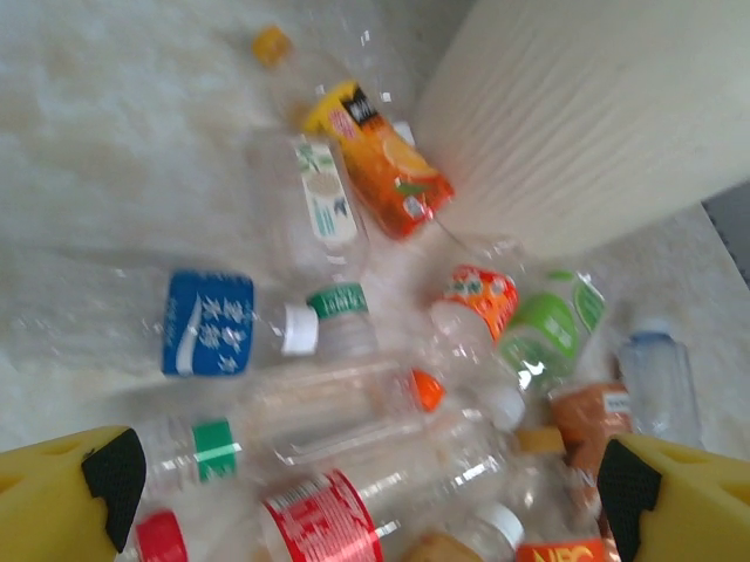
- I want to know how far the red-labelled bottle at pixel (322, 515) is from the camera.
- ~23.8cm
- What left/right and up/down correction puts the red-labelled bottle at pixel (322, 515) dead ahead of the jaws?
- 2.4cm left, 14.0cm down
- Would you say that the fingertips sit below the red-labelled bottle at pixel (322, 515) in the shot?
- no
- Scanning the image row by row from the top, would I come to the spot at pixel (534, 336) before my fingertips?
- yes
